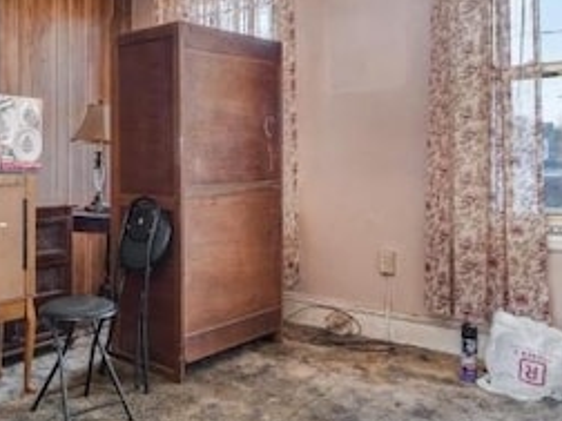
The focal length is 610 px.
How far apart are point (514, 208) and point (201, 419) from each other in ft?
6.52

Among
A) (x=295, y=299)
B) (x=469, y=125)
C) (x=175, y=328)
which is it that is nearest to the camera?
(x=175, y=328)

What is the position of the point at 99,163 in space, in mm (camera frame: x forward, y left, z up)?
(4355, 1349, 349)

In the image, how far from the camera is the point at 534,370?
10.9ft

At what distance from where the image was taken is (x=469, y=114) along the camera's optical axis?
3665 mm

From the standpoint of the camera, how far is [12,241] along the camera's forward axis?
275cm

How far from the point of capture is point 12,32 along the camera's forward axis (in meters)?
3.78

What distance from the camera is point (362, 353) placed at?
3.78m

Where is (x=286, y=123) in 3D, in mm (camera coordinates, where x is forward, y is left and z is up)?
(4278, 5, 590)

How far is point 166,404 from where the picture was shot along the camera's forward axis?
9.18 ft

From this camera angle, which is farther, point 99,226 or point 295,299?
point 295,299

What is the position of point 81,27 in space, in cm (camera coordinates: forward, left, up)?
(437, 150, 138)

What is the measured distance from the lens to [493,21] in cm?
360

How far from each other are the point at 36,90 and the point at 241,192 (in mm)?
1714

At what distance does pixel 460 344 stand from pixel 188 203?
5.65ft

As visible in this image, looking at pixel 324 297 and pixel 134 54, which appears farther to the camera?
pixel 324 297

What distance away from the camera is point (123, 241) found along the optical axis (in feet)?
9.95

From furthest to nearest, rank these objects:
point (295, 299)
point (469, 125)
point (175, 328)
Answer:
point (295, 299)
point (469, 125)
point (175, 328)

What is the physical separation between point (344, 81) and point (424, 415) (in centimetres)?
207

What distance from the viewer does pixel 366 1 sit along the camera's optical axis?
4.00 meters

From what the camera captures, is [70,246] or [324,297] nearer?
[70,246]

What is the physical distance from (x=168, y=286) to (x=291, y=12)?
2136 mm

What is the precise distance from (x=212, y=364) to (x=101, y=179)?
69.2 inches
